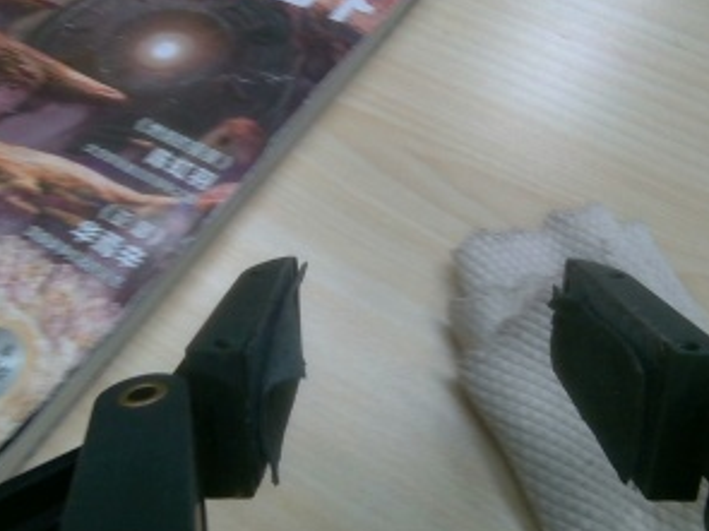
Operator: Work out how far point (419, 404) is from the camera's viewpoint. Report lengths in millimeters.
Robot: 146 millimetres
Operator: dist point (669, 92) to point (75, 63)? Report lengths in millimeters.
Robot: 234 millimetres
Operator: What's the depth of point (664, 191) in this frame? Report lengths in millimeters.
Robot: 182 millimetres
